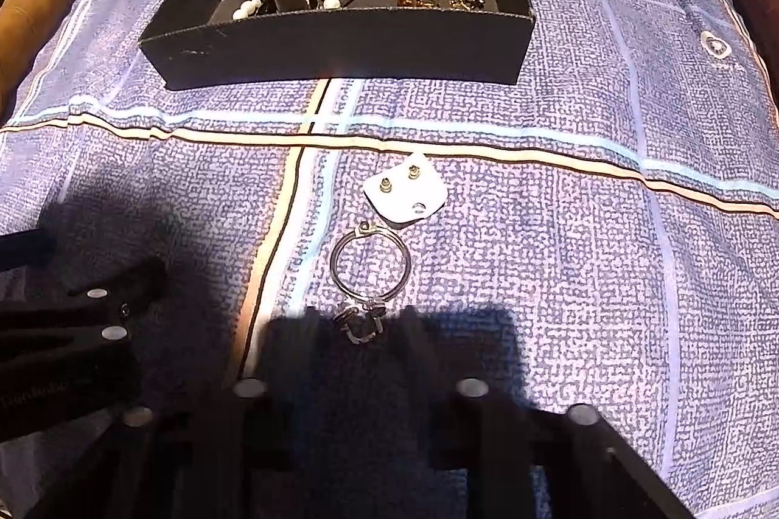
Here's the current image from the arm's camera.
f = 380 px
(1) Please report the distance between the lens and the black jewelry tray at (194, 42). Use a full sentence.
Solution: The distance between the lens and the black jewelry tray at (194, 42) is 6.3 inches.
(2) Give me the width of the small white card at (404, 193), please. Use a full sentence.
Solution: The breadth of the small white card at (404, 193) is about 1.1 inches.
(3) What distance separates the small white card at (404, 193) from the camera? Use a full sentence.
Solution: Relative to the camera, the small white card at (404, 193) sits at a depth of 5.7 inches.
